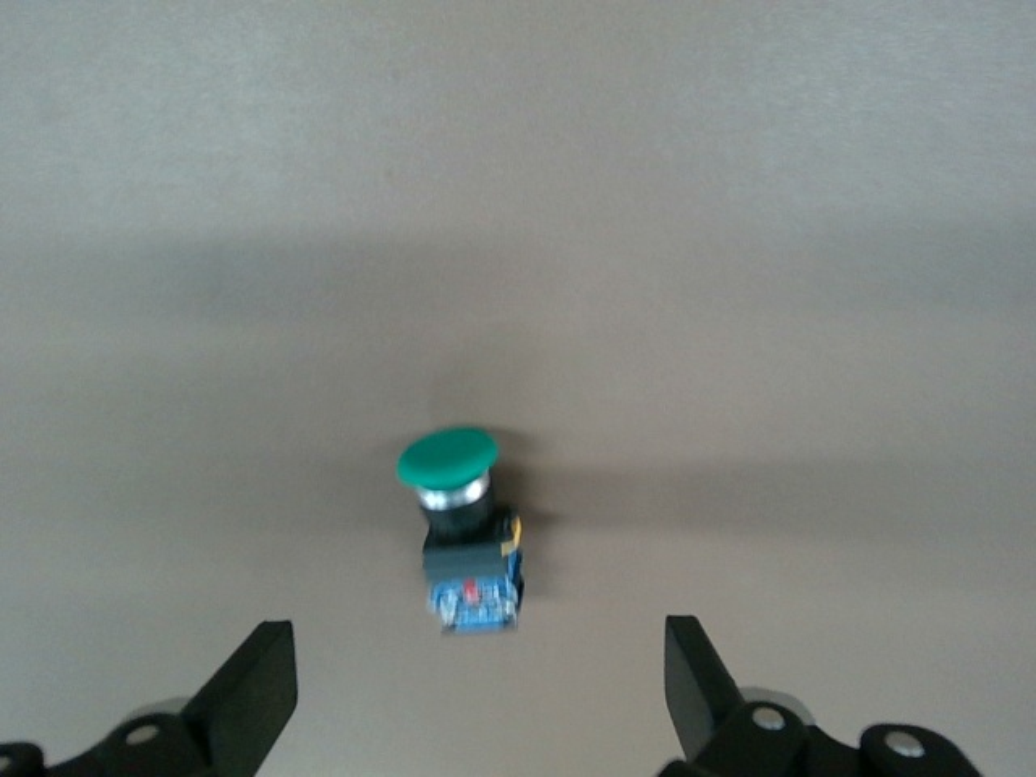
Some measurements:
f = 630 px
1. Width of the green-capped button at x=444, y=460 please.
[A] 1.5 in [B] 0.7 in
A
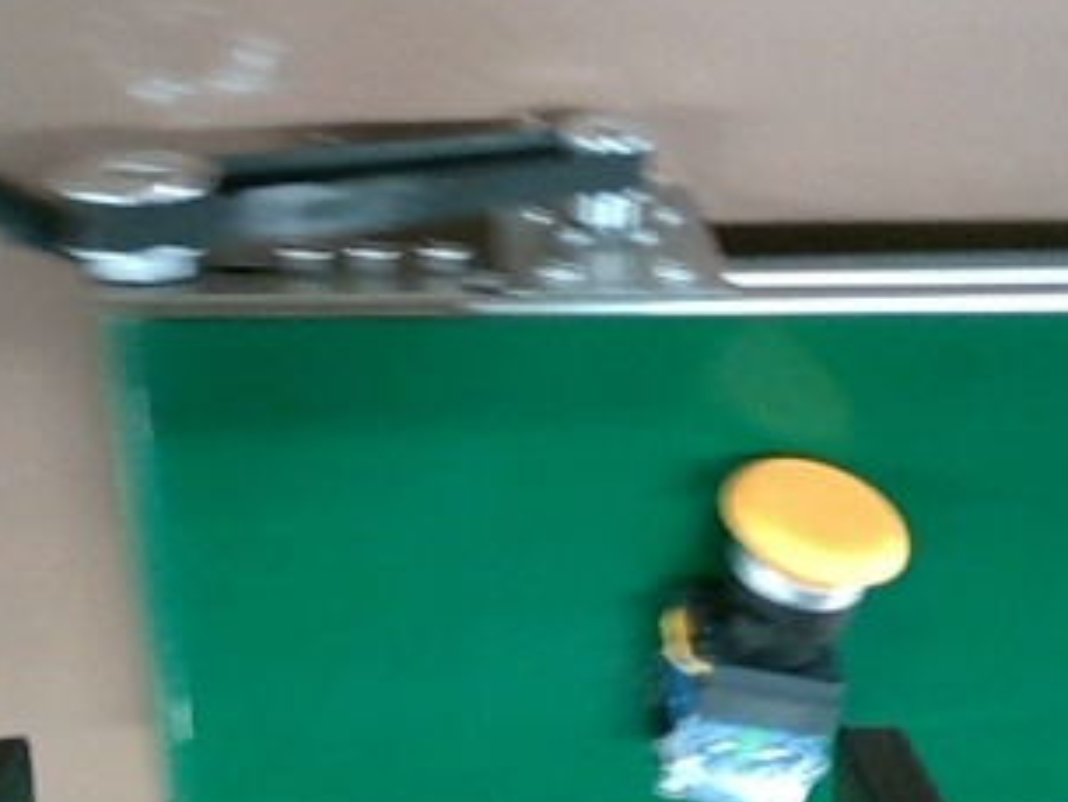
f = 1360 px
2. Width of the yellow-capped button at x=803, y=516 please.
1.1 in.
